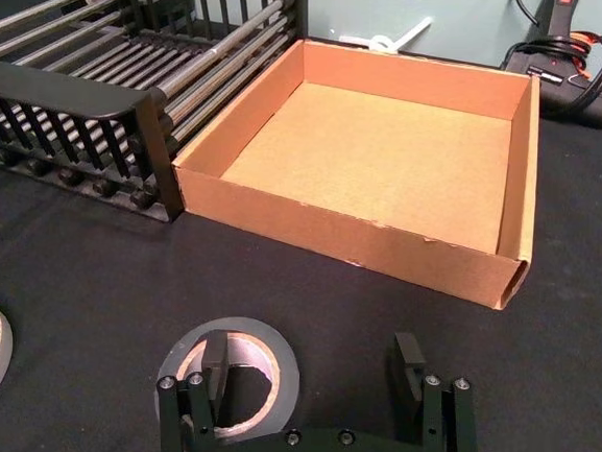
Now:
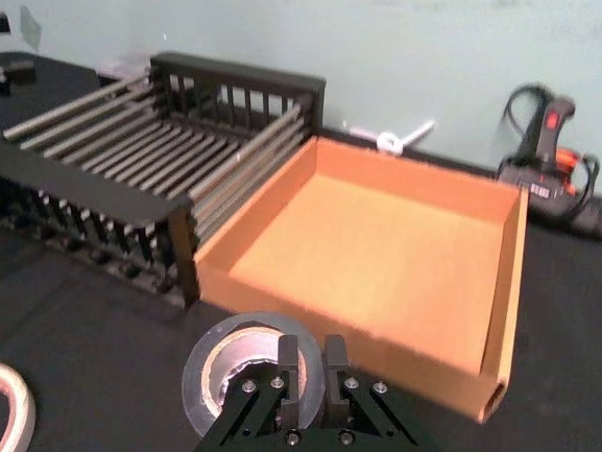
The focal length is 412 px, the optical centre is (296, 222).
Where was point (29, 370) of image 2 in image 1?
[1, 294]
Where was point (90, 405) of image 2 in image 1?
[71, 323]
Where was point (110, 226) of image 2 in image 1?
[80, 145]
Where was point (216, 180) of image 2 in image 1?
[190, 74]
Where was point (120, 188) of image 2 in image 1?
[78, 82]
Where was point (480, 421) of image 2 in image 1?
[498, 306]
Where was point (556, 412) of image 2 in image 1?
[578, 296]
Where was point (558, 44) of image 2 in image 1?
out of view
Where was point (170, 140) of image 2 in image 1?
[141, 58]
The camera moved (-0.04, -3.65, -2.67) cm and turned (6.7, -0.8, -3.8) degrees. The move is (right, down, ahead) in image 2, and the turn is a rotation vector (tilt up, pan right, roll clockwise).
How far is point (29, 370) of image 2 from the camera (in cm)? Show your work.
Match in image 1: (1, 294)
Lens distortion: small
With the camera's turn undone = (1, 294) rotated by (-6.7, 0.8, 3.8) degrees = (-3, 324)
Disparity in y = 324 - 370 = -46 px
Pixels from centre = 324 - 222 = 102 px
Depth = (focal length * move down - pixels from centre * move ahead) / disparity = (412 * (-3.65) - 102 * (-2.67)) / (-46) = (-1503.8 - (-272.34)) / (-46) = -1231.46 / (-46) = 26.8 cm
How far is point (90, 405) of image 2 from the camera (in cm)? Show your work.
Match in image 1: (71, 323)
Lens distortion: small
With the camera's turn undone = (71, 323) rotated by (-6.7, 0.8, 3.8) degrees = (63, 359)
Disparity in y = 359 - 405 = -46 px
Pixels from centre = 359 - 222 = 137 px
Depth = (focal length * move down - pixels from centre * move ahead) / disparity = (412 * (-3.65) - 137 * (-2.67)) / (-46) = (-1503.8 - (-365.79)) / (-46) = -1138.01 / (-46) = 24.7 cm
